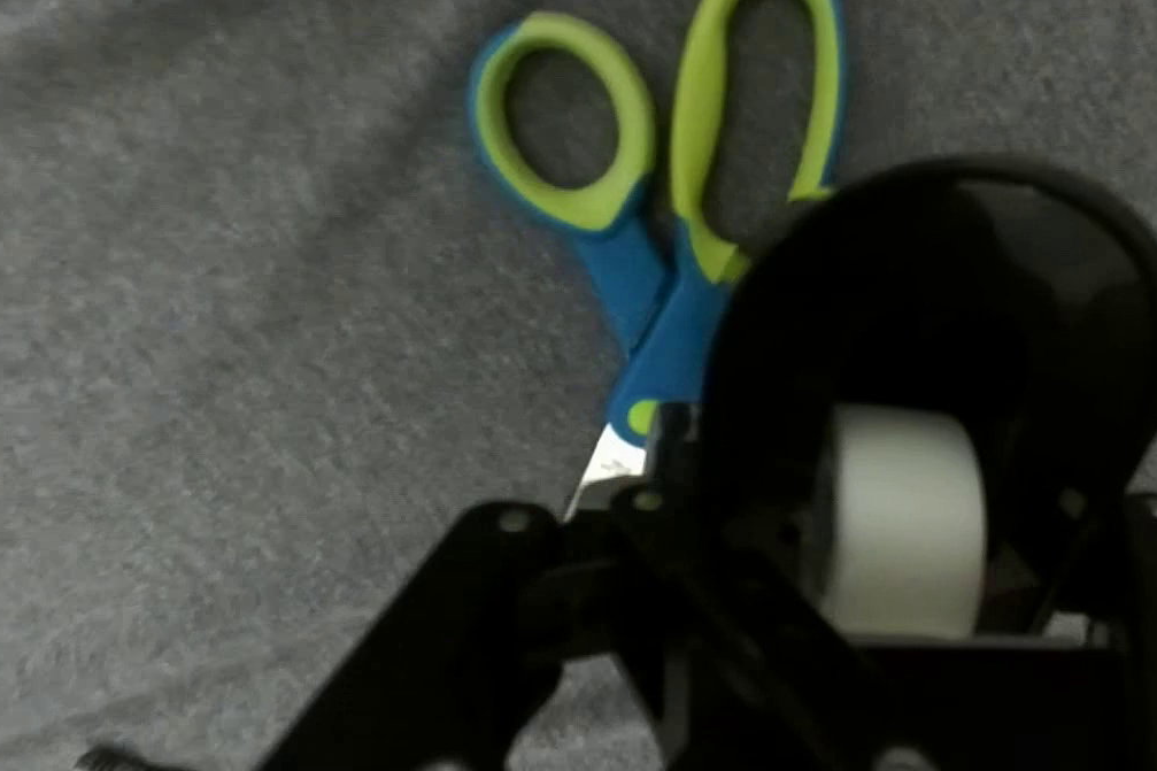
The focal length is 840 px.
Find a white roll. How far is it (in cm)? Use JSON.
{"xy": [910, 523], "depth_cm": 11.6}
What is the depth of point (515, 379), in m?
0.219
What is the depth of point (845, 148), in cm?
20.3
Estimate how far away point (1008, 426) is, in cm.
12.4
